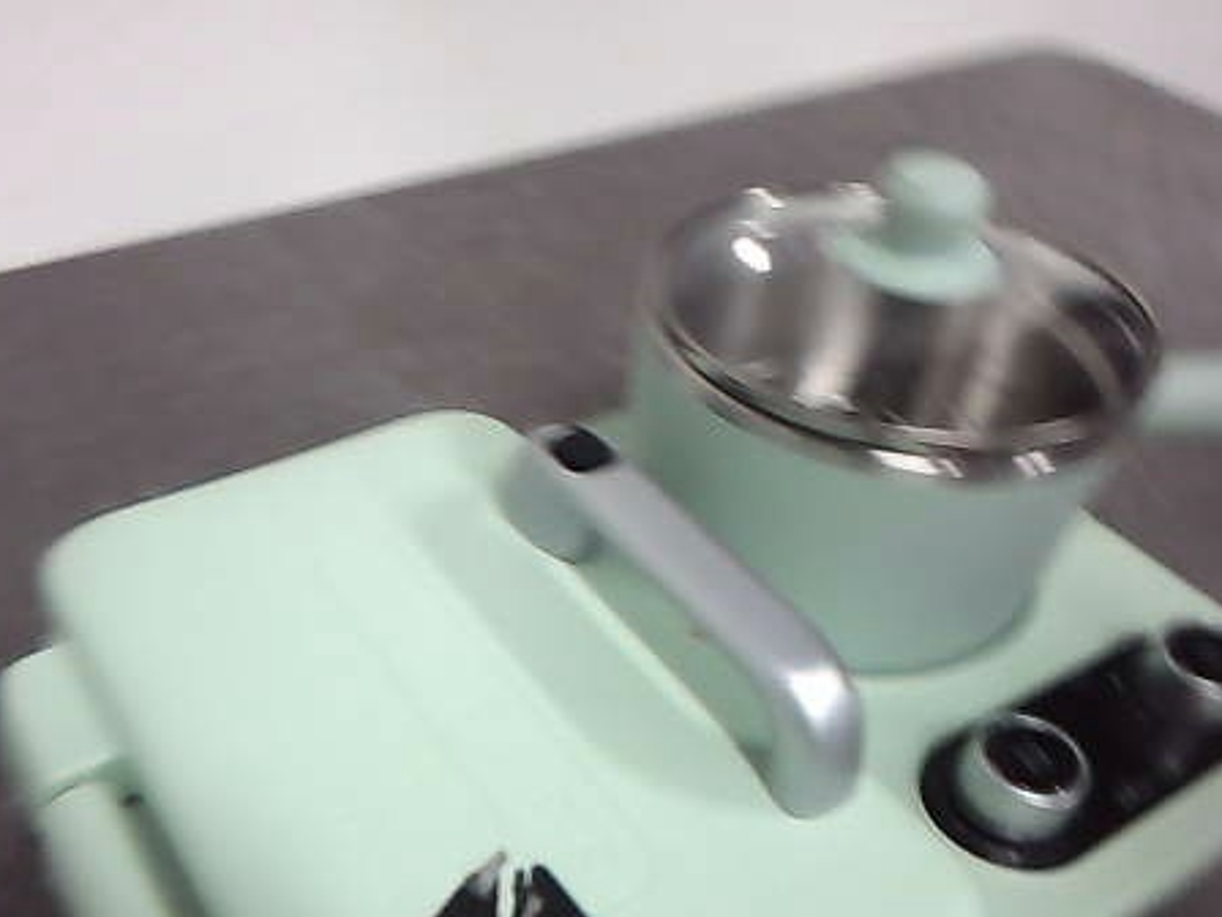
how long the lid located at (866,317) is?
Around 15.5 cm long.

